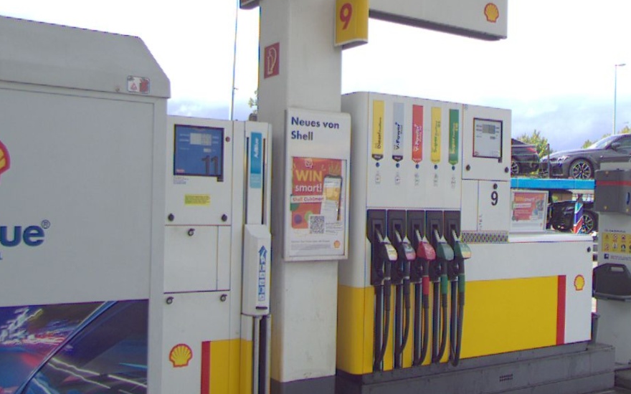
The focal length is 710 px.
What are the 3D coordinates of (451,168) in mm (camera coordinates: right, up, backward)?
(940, 186, -4887)

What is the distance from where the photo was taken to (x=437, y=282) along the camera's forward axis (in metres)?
4.64

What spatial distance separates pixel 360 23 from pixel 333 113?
543mm

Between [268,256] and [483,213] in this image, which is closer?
[268,256]

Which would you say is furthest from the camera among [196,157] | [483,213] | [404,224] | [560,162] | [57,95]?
[560,162]

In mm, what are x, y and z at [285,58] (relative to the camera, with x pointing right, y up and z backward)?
(-176, 788, -4175)

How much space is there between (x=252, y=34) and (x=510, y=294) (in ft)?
8.55

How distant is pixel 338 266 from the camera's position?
4.56 metres

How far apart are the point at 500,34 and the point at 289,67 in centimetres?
196

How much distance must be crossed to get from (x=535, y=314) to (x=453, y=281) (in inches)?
41.5

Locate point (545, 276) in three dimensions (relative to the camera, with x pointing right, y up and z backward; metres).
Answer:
(1.76, -0.59, -5.40)

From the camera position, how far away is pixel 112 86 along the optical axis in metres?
3.45

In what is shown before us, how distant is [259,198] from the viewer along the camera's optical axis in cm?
416

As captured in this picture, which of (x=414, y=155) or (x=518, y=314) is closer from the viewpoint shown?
(x=414, y=155)

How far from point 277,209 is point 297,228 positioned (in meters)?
0.18

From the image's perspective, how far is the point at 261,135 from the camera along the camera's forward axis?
412cm

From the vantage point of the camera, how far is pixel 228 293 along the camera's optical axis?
3.99m

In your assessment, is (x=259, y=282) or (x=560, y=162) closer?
(x=259, y=282)

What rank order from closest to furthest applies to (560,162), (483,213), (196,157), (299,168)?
(196,157), (299,168), (483,213), (560,162)

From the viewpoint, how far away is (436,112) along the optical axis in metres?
4.78

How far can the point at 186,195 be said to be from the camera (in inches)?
152

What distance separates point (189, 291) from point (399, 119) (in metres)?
1.73

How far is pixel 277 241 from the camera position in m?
4.11
